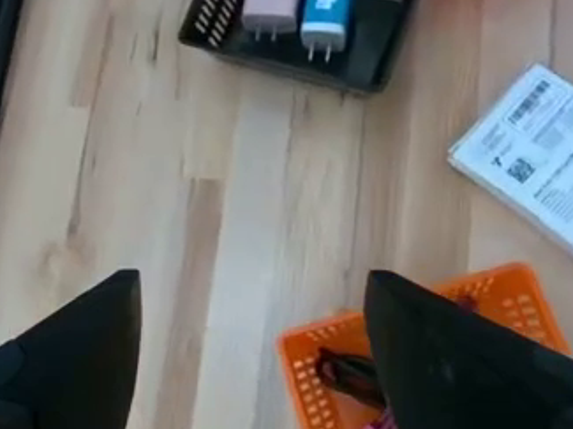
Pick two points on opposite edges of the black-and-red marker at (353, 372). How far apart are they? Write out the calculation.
True size: about 2.8 cm
Opposite edges: (343, 395), (361, 356)
Size in the image = sqrt((361 - 343)^2 + (395 - 356)^2) = 43 px
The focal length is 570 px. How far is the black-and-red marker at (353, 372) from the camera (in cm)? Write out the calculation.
Distance from the camera = focal length * true size / size in the image = 570 * 2.8 / 43 = 37.1 cm
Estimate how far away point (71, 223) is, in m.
0.481
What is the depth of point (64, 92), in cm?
51.2
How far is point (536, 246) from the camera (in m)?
0.375
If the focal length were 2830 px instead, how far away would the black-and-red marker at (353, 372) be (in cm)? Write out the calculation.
Distance from the camera = focal length * true size / size in the image = 2830 * 2.8 / 43 = 184.3 cm
